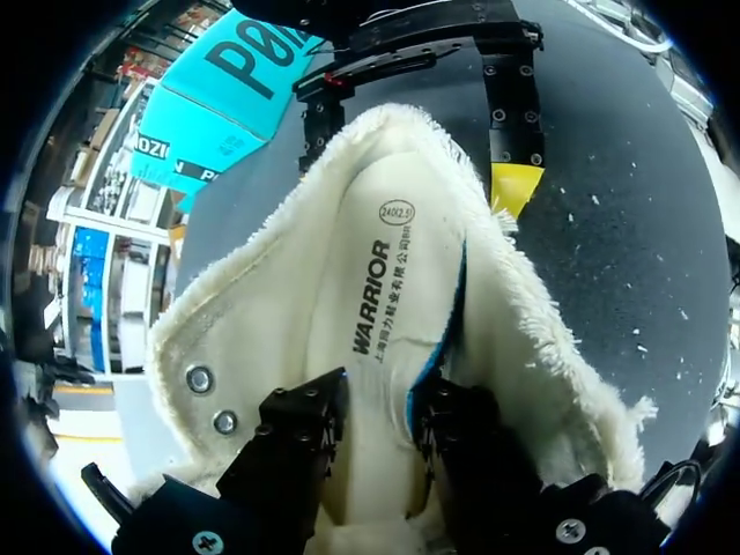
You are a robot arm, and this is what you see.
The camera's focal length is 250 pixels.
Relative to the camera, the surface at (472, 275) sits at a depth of 0.08 metres.
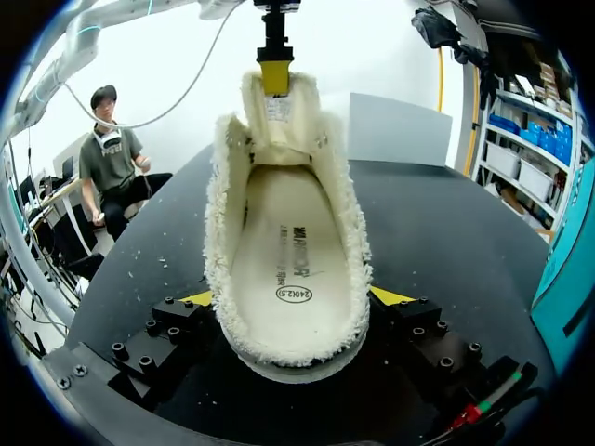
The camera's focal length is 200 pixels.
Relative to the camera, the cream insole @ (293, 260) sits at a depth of 0.11 metres.
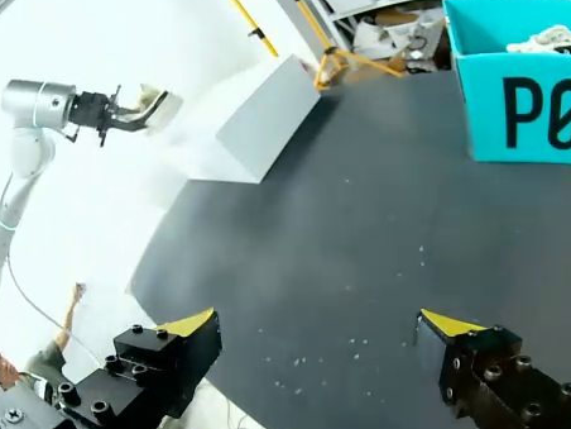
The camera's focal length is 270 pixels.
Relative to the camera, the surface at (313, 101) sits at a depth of 0.62 metres.
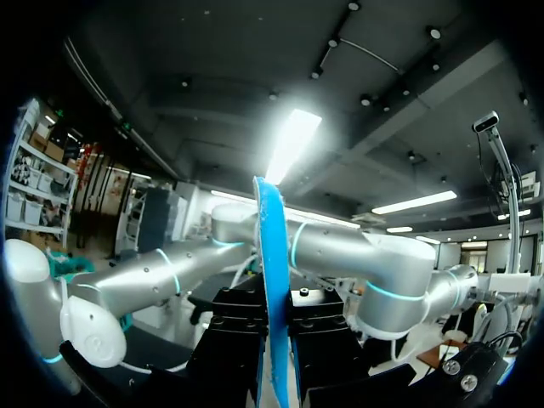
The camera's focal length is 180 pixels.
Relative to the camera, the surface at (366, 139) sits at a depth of 1.95 metres.
